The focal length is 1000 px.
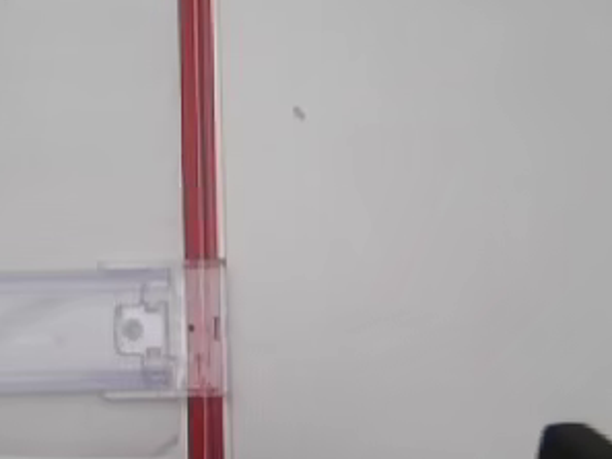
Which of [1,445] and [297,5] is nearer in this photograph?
[1,445]

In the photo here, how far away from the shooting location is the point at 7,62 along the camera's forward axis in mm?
292

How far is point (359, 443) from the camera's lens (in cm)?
28.6

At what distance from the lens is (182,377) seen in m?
0.28

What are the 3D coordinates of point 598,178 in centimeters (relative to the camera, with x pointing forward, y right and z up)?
(30.6, 8.6, 1.5)

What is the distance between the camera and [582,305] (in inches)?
11.79

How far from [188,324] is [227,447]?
0.04 m

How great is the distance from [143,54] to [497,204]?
11.4 cm

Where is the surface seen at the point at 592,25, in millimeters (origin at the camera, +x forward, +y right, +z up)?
(313, 86, 62)

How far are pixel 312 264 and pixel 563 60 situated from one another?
9.8 centimetres

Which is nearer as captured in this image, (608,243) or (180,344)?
(180,344)

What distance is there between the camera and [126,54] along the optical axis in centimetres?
29.6

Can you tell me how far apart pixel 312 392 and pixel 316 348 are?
0.01 m

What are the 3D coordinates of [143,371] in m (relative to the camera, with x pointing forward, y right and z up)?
(0.281, -0.046, -0.040)

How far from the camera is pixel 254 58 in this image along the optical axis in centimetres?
30.0

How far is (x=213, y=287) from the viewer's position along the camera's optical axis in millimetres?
288

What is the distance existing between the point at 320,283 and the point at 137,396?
0.202 feet

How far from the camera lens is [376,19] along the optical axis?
12.06 inches

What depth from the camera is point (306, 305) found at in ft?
0.95

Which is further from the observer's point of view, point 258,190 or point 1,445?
point 258,190
